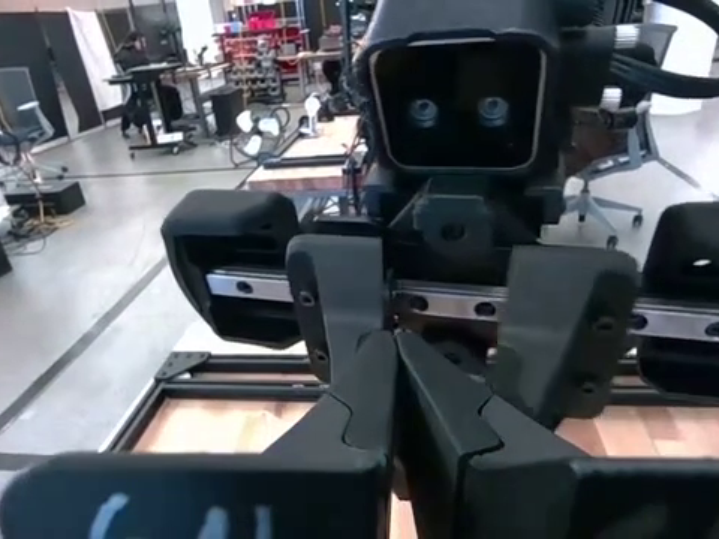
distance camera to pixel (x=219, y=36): 5.55 m
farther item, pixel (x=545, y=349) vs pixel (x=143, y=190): pixel (x=143, y=190)
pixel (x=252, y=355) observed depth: 0.69 m
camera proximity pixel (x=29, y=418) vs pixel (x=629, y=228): pixel (x=29, y=418)
